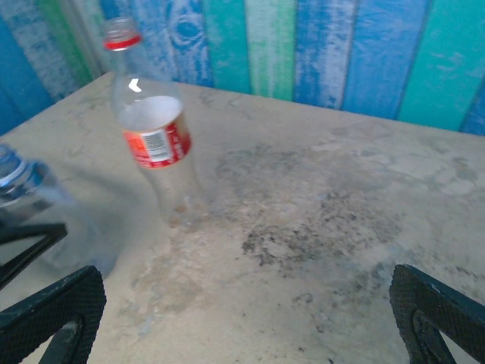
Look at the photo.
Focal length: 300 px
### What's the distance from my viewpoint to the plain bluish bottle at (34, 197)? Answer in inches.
It's 9.8 in away.

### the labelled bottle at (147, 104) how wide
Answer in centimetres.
Roughly 5.9 cm.

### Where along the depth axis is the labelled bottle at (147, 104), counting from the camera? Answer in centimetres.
Roughly 25.6 cm from the viewpoint.

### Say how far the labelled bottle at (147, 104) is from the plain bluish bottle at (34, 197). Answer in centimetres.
Best guess: 12.4 cm.

